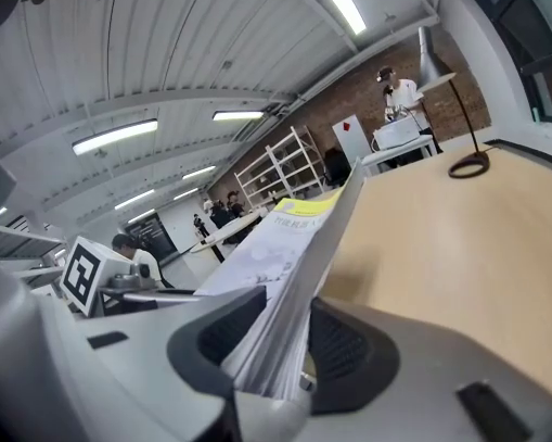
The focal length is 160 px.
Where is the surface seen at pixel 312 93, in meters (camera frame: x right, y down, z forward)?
(0.822, -2.889, 3.056)

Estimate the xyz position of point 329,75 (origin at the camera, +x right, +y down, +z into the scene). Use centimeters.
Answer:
(106.4, -295.8, 251.4)

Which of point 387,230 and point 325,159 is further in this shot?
point 325,159

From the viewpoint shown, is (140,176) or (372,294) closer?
(372,294)

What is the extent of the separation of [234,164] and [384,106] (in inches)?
188.33

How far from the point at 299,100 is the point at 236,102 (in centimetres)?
145.6

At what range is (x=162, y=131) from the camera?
253.3 centimetres

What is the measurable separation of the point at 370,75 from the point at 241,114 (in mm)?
2785

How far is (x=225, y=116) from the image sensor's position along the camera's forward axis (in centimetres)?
256.9

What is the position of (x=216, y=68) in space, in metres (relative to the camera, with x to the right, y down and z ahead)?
(-0.890, -2.153, 1.727)

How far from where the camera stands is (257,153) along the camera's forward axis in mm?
5338

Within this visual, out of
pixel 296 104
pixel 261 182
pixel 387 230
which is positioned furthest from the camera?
pixel 261 182

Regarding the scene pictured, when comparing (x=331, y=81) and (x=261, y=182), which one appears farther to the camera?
(x=261, y=182)

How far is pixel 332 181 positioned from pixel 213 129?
3.24m

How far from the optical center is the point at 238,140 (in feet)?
14.47

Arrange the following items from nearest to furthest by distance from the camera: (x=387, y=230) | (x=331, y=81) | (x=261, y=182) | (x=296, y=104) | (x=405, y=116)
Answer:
(x=387, y=230) < (x=405, y=116) < (x=331, y=81) < (x=296, y=104) < (x=261, y=182)

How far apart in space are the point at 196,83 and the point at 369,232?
2886mm

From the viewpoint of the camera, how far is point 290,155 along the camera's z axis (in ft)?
12.88

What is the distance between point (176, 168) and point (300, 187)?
389.8 cm

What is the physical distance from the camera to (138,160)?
2888 millimetres

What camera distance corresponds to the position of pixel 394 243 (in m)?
0.30

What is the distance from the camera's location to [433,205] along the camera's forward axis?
0.32 m

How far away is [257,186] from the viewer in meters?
5.35
